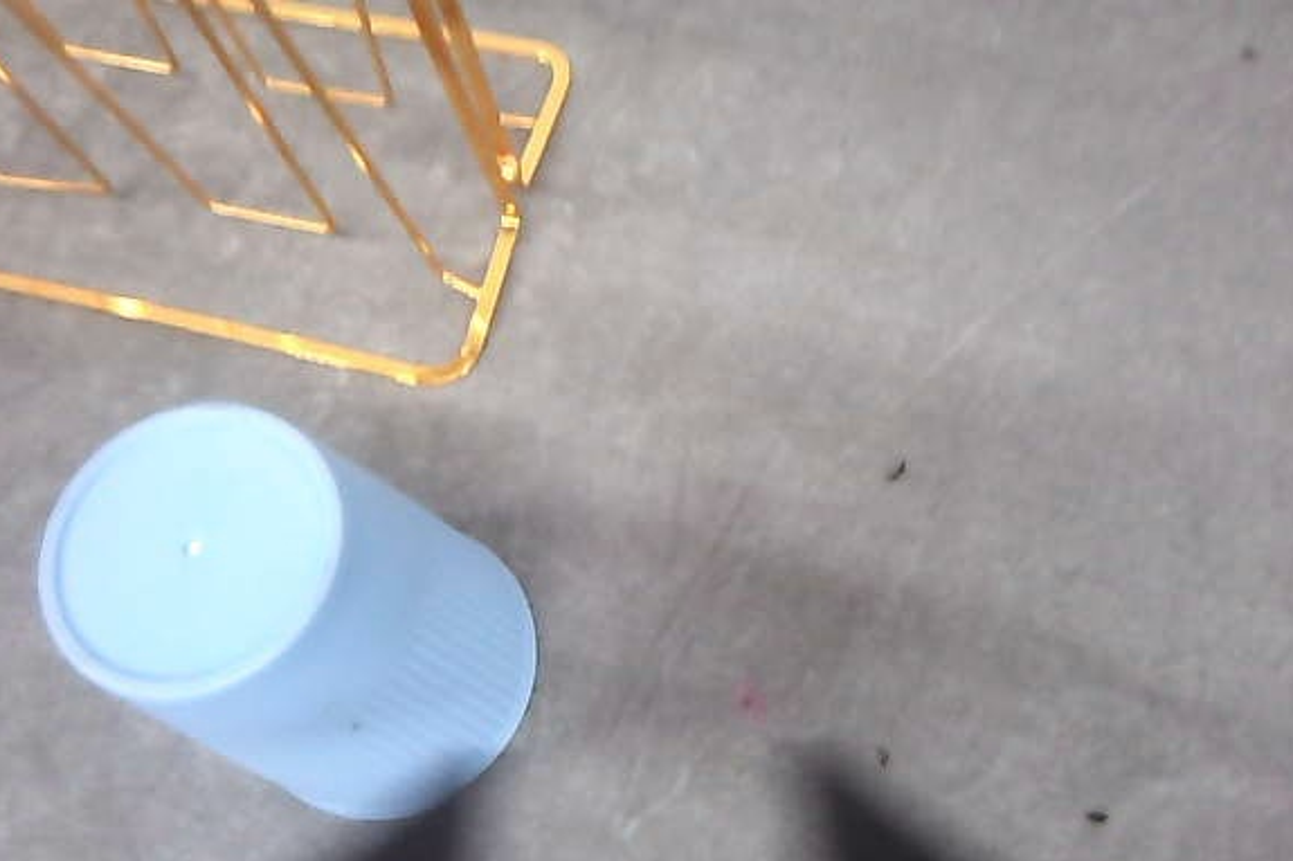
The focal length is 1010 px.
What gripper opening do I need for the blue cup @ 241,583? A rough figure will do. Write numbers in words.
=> Six centimetres
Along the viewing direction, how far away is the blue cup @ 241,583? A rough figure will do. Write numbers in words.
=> Eighteen centimetres
